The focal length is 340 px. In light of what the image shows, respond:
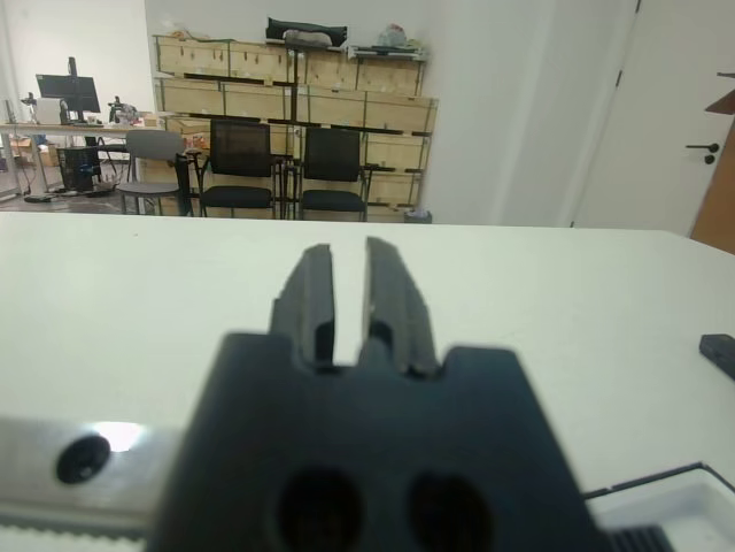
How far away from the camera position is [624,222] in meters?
2.278

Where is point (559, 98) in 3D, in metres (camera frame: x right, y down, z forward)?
(1.556, -1.314, 2.467)

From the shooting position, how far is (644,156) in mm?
2162

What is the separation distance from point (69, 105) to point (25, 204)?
96.9 cm

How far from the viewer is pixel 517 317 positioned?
36.5cm

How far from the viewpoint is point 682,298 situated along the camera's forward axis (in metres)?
0.445

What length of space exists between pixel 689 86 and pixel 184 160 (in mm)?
2990

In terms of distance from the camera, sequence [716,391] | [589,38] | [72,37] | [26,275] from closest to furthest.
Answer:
[716,391], [26,275], [589,38], [72,37]

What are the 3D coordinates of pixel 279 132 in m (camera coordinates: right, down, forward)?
(-0.488, -1.043, 2.439)

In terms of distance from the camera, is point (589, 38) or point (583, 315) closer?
point (583, 315)

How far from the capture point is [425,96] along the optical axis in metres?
2.554

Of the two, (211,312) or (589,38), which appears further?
(589,38)

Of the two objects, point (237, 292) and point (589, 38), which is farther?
point (589, 38)

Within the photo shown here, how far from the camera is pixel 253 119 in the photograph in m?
2.570

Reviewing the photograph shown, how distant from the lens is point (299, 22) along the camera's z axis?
2449 millimetres

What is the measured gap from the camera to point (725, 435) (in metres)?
0.227

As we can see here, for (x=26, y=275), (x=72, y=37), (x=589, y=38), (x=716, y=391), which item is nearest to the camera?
(x=716, y=391)

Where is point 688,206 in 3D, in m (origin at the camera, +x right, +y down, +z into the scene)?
(1.955, -0.409, 1.895)

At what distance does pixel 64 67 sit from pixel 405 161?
3.179m

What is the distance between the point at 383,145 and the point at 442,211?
71.1 centimetres

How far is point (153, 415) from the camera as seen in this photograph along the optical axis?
213 mm

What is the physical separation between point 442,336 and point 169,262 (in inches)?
13.03

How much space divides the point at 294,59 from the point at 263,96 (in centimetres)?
34.4
